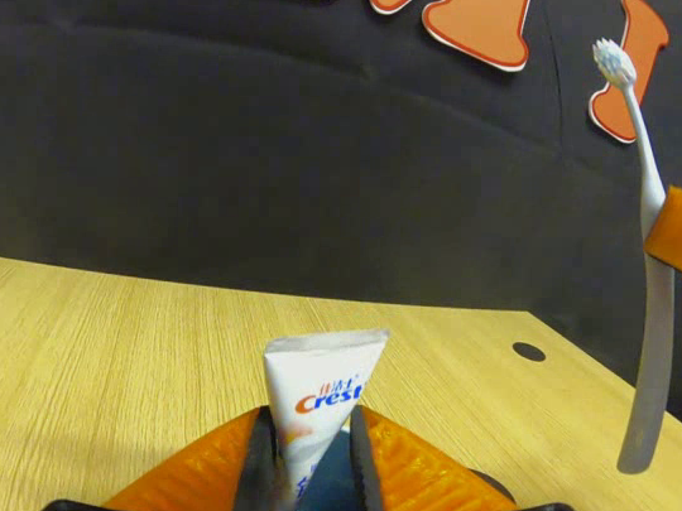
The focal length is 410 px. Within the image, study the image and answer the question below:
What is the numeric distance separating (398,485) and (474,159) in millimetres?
480

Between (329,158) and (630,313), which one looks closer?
(329,158)

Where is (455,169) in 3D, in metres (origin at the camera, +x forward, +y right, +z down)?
(0.494, 0.148, -0.125)

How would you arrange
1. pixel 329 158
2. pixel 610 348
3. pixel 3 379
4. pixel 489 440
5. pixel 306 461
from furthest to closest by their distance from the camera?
pixel 610 348 → pixel 329 158 → pixel 489 440 → pixel 3 379 → pixel 306 461

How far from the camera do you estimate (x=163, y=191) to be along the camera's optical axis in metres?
0.415

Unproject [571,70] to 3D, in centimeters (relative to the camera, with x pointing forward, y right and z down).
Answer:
(46.3, 34.2, -30.7)

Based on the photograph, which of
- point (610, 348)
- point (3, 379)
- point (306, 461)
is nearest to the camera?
point (306, 461)

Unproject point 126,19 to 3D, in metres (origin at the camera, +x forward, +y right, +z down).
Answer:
(0.310, -0.219, -0.283)

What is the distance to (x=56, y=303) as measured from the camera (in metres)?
0.353

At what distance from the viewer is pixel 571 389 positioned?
0.449 meters

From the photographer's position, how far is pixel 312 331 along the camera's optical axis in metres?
0.457

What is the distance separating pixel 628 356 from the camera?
679 millimetres

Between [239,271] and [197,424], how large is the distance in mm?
252

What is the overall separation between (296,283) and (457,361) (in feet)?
0.768

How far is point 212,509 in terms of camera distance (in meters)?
0.076

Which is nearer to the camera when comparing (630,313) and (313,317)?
(313,317)

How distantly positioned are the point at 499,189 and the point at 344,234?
23.1 centimetres

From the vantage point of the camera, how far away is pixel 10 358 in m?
0.252

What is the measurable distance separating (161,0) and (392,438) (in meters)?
0.463

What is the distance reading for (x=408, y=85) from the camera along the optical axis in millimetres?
425

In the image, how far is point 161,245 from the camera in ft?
1.458

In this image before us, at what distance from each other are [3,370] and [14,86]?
34.3 cm

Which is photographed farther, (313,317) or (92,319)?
(313,317)
